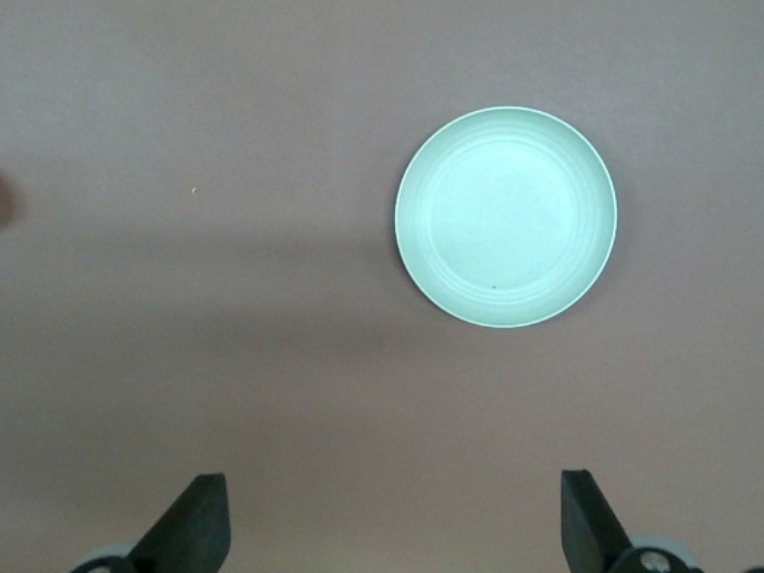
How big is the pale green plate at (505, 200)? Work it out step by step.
Actual size ≈ 22.5 cm
Opposite edges: (395, 217), (616, 217)
Size in pixels = 616 - 395 = 221 px
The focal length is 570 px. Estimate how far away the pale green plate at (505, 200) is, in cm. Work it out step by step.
Distance = focal length × actual size / size in pixels = 570 × 22.5 / 221 = 58.0 cm
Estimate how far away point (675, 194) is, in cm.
58.0
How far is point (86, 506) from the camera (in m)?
0.68
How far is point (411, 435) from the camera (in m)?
0.64
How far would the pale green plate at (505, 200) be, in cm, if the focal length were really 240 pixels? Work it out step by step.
Distance = focal length × actual size / size in pixels = 240 × 22.5 / 221 = 24.4 cm
